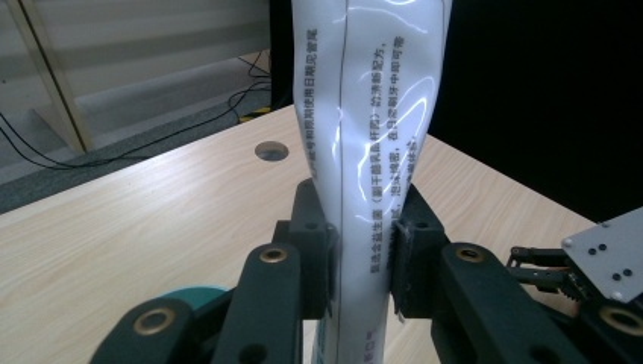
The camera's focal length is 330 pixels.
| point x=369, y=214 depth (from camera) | 81 mm |
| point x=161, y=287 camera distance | 307 mm |
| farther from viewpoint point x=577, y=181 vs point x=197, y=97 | point x=197, y=97 |
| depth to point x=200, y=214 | 378 mm |
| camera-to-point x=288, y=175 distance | 451 mm |
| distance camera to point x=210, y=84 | 1903 mm |
